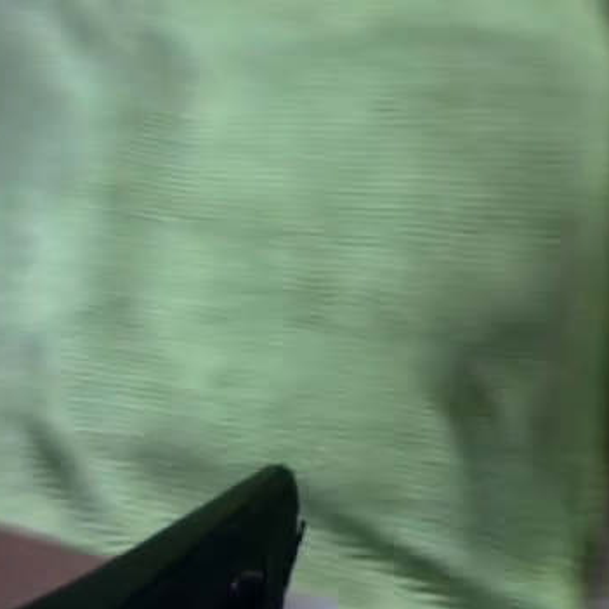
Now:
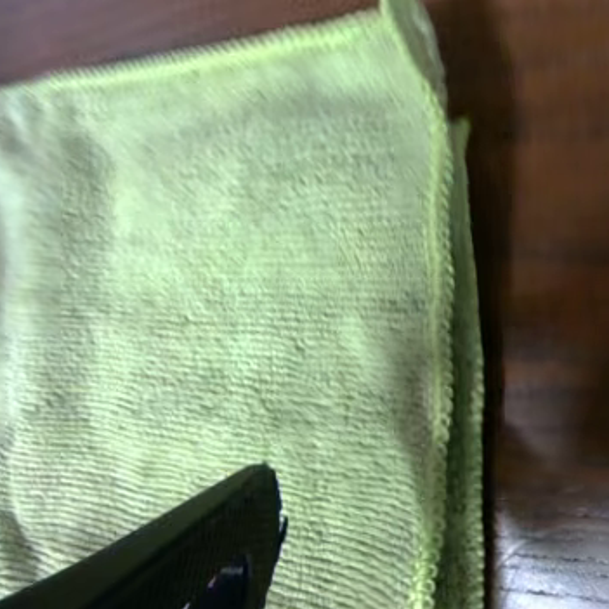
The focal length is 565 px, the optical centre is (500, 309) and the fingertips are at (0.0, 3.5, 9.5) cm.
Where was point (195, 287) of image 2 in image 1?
[302, 197]
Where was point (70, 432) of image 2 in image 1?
[130, 339]
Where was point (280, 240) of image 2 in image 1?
[418, 157]
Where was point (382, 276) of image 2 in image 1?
[539, 197]
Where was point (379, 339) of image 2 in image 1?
[525, 257]
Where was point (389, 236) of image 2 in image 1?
[550, 160]
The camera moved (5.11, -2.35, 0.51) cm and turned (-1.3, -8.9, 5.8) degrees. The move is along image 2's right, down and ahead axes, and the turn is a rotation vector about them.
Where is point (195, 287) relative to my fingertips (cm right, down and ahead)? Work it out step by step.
In image 1: (302, 197)
Lens distortion: small
Without the rotation = (302, 197) rotated by (1.3, 8.9, -5.8) degrees = (385, 204)
Parallax in x = 385 − 195 = 190 px
Pixels from centre = 385 − 500 = -115 px
Depth = (focal length × move right − pixels from centre × move ahead) ÷ parallax = (565 × 5.11 − (-115) × 0.51) ÷ 190 = (2887.15 − (-58.65)) ÷ 190 = 2945.8 ÷ 190 = 15.5 cm
Right of the camera = (x − centre x) × depth ÷ focal length = (195 − 500) × 15.5 ÷ 565 = -8.4 cm
Down from the camera = (y − centre y) × depth ÷ focal length = (287 − 309) × 15.5 ÷ 565 = -0.6 cm
From the fingertips = (right, down, depth) − fingertips = (-8.4, -0.6, 15.5) − (0.0, 3.5, 9.5) = (-8.4, -4.1, 6.0) cm
Would closing now pinch that exact spot? no
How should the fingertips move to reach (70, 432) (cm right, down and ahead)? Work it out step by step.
In image 1: (130, 339)
Lens distortion: small
Without the rotation = (130, 339) rotated by (1.3, 8.9, -5.8) degrees = (249, 354)
Parallax in x = 249 − 70 = 179 px
Pixels from centre = 249 − 500 = -251 px
Depth = (focal length × move right − pixels from centre × move ahead) ÷ parallax = (565 × 5.11 − (-251) × 0.51) ÷ 179 = (2887.15 − (-128.01)) ÷ 179 = 3015.16 ÷ 179 = 16.8 cm
Right of the camera ≈ -12.9 cm
Down from the camera ≈ 3.8 cm
From the fingertips = (right, down, depth) − fingertips = (-12.9, 3.8, 16.8) − (0.0, 3.5, 9.5) = (-12.9, 0.3, 7.3) cm
Would closing now pinch that exact spot? no
